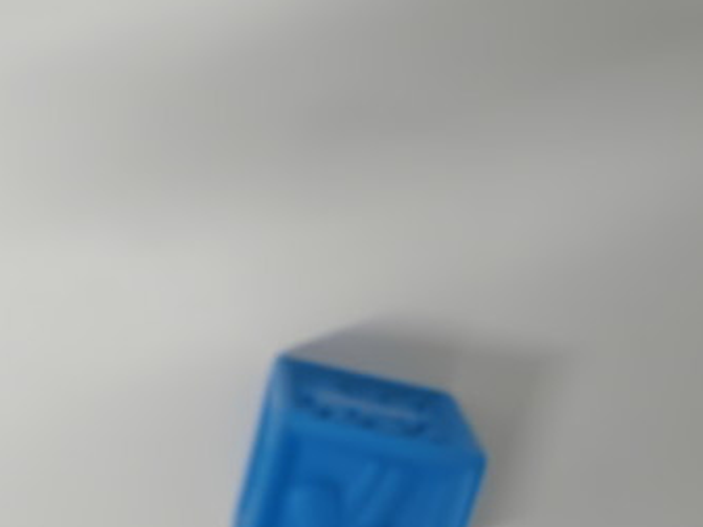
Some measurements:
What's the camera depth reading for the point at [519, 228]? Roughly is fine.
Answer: It's roughly 30 cm from the lens.
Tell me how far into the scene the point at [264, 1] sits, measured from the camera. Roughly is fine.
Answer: That's 29 cm.
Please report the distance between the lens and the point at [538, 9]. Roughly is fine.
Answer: Estimated at 29 cm.
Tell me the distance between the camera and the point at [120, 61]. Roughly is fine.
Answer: Looks like 29 cm.
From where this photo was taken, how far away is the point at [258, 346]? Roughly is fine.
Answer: Estimated at 30 cm.
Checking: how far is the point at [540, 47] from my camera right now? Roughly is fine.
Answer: Roughly 29 cm.
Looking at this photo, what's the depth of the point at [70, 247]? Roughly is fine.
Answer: The camera is 29 cm from the point at [70, 247].
